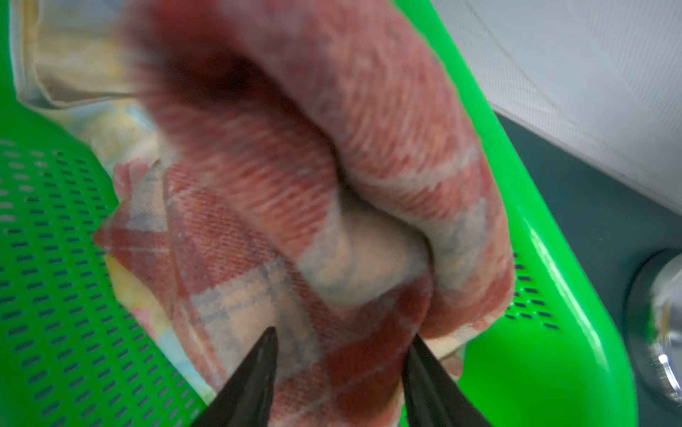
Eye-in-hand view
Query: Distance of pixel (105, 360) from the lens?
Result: Around 13.8 centimeters
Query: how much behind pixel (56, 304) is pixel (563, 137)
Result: Around 9.7 centimeters
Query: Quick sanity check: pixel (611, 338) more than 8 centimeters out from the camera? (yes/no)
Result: Yes
